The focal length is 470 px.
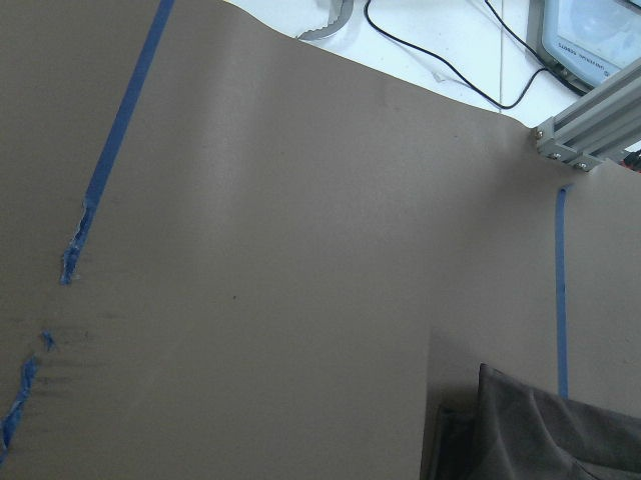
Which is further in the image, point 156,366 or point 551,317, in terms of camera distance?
point 551,317

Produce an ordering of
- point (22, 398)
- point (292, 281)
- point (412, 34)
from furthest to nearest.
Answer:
point (412, 34) → point (292, 281) → point (22, 398)

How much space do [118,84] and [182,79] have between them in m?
0.05

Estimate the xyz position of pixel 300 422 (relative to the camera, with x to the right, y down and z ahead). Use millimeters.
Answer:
(-14, 124, 320)

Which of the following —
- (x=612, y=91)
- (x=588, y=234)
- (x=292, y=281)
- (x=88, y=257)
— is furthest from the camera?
(x=588, y=234)

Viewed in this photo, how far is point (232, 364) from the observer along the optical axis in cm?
31.8

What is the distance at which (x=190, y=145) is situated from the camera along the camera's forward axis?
0.35 m

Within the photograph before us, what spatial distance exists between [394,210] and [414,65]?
29.2 cm

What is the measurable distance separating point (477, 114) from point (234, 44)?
0.24 m

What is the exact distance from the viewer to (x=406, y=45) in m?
0.61

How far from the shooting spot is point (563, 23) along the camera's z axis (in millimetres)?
682

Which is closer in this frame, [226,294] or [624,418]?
[226,294]

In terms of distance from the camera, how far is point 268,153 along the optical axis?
374 mm

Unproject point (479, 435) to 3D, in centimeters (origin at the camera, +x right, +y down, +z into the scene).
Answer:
(11.5, 14.0, 33.7)

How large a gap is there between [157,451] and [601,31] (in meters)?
0.81

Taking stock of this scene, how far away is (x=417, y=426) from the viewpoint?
34.6cm

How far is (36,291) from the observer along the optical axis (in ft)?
0.96

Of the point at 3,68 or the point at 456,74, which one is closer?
the point at 3,68

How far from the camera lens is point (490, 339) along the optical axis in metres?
0.39

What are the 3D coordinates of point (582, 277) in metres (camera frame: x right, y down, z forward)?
(0.248, 0.033, 0.441)

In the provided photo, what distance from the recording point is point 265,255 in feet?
1.14

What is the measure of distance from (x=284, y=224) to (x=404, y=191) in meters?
0.11

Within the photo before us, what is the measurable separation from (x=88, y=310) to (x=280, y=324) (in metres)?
0.13
